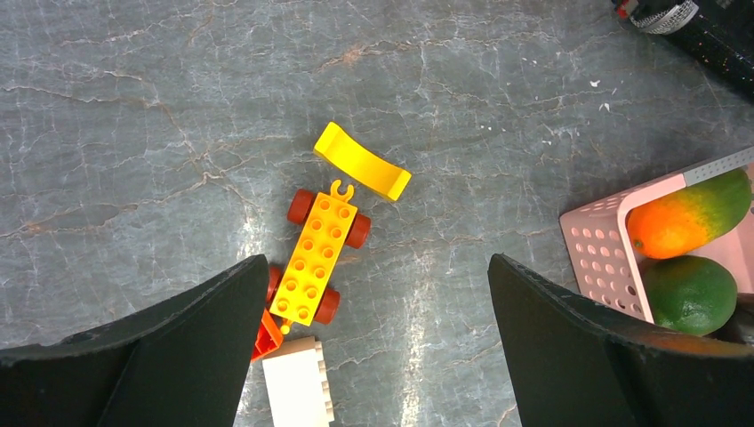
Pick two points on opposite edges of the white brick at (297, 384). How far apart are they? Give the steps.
Actual size: about 4.3 cm
Edge pixels: (266, 390), (327, 380)
Size in the image = sqrt((327 - 266)^2 + (390 - 380)^2) = 62 px
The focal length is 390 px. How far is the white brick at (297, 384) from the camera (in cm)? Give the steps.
Depth = focal length * actual size / size in the image = 390 * 4.3 / 62 = 27.0 cm
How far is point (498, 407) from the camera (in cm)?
34.4
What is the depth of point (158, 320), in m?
0.083
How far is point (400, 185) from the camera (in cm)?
30.0
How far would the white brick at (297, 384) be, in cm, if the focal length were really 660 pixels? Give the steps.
Depth = focal length * actual size / size in the image = 660 * 4.3 / 62 = 45.8 cm
